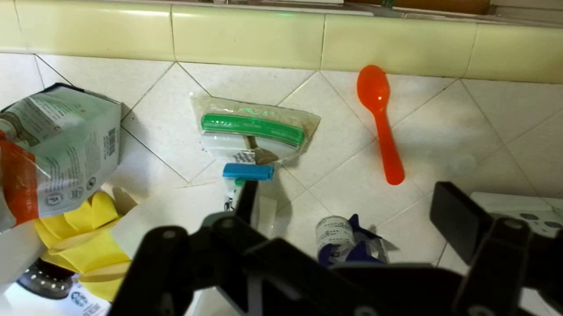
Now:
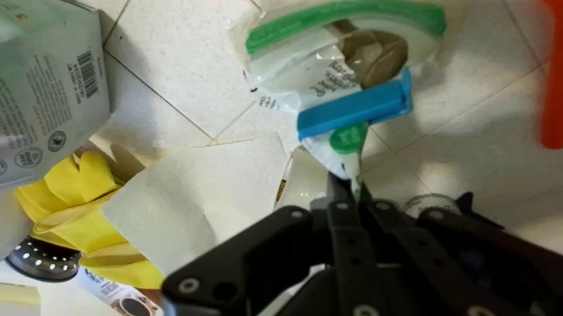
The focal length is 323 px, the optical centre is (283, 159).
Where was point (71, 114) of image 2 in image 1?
[100, 166]
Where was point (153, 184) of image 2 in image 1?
[144, 214]
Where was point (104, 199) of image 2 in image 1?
[108, 226]
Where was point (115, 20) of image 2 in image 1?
[131, 108]
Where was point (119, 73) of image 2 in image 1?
[128, 140]
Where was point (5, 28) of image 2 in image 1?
[75, 118]
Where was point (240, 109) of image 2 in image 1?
[208, 162]
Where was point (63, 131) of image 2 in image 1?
[95, 177]
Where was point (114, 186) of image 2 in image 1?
[116, 216]
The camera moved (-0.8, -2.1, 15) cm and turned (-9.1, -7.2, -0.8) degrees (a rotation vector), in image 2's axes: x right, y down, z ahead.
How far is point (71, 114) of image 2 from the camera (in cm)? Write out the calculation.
Same point in image 1: (100, 166)
Lens distortion: small
With the camera's turn undone = (100, 166) rotated by (9.1, 7.2, 0.8) degrees = (149, 113)
Shift in x = 149 - 71 = 78 px
Pixels from centre = 149 - 283 = -134 px
Depth = (focal length * move right - pixels from centre * move ahead) / shift = (323 * (-0.8) - (-134) * 15) / 78 = (-258.4 - (-2010)) / 78 = 1751.6 / 78 = 22.5 cm
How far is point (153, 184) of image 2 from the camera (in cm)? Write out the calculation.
Same point in image 1: (144, 214)
Lens distortion: small
With the camera's turn undone = (144, 214) rotated by (9.1, 7.2, 0.8) degrees = (191, 159)
Shift in x = 191 - 153 = 38 px
Pixels from centre = 191 - 283 = -92 px
Depth = (focal length * move right - pixels from centre * move ahead) / shift = (323 * (-0.8) - (-92) * 15) / 38 = (-258.4 - (-1380)) / 38 = 1121.6 / 38 = 29.5 cm
